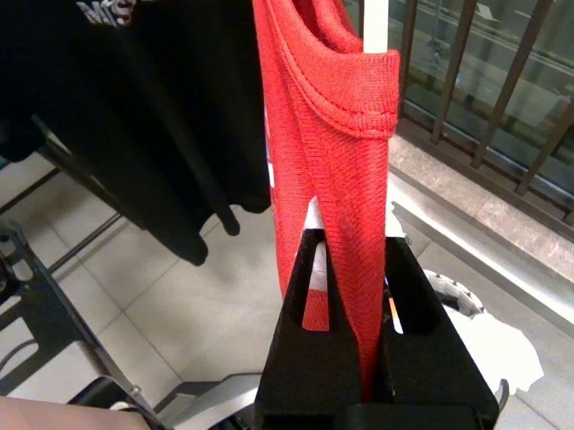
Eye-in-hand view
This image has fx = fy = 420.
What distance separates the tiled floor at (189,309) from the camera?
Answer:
135.2 centimeters.
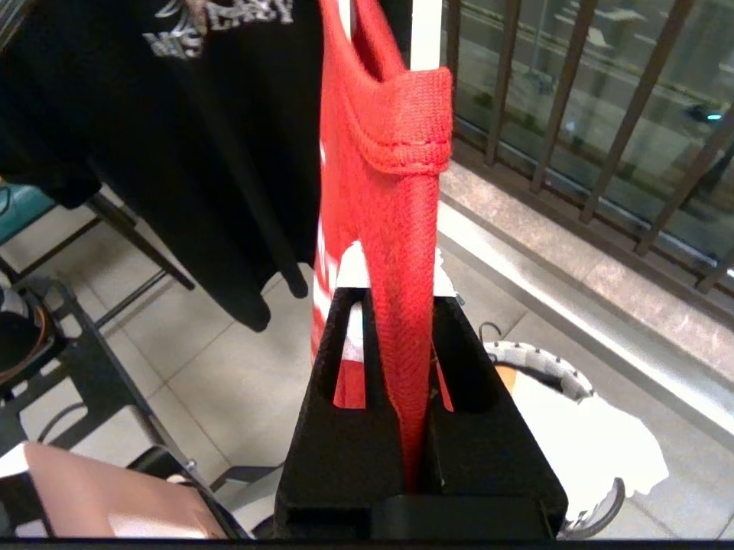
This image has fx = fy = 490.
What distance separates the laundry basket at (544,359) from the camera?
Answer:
95.1 centimeters.
